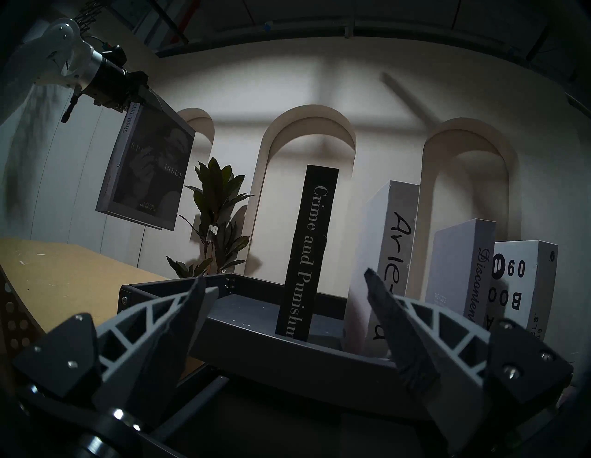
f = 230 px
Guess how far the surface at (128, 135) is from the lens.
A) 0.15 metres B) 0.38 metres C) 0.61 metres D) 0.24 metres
B
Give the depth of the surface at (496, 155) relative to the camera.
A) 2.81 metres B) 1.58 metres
B
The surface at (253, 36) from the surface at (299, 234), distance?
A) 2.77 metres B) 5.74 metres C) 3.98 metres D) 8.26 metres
A
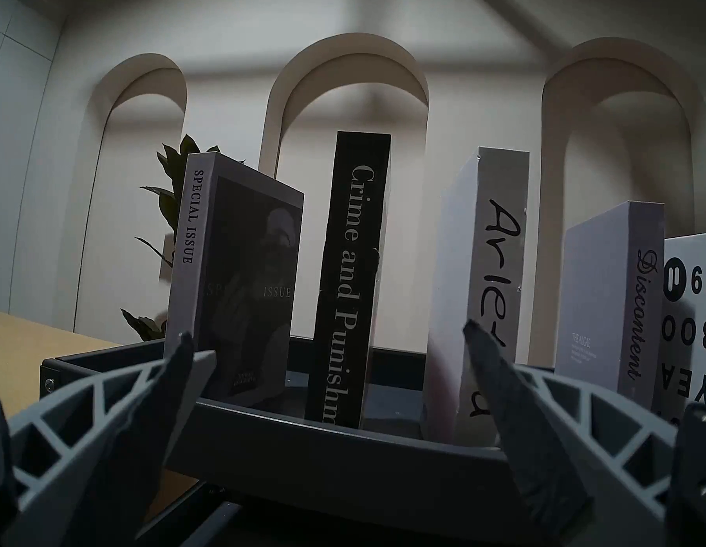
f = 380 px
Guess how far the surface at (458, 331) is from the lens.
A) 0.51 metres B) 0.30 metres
B
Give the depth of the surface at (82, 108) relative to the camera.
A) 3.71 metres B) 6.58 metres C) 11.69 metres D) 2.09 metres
D
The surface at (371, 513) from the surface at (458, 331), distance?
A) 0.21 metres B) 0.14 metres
B
